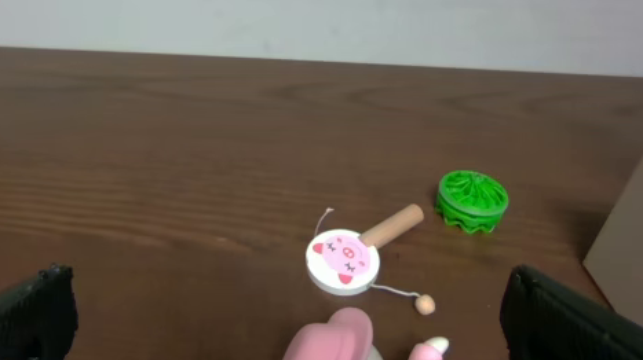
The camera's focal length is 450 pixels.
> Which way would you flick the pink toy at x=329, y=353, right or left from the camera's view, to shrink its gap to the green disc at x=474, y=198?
right
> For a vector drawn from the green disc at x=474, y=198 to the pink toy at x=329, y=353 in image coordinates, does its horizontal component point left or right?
left
